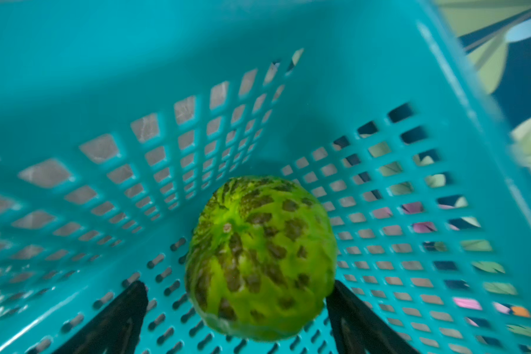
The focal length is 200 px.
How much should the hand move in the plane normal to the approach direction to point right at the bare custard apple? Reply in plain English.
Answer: To aim the arm at the bare custard apple, jog it 0.3 inches right and 1.2 inches up.
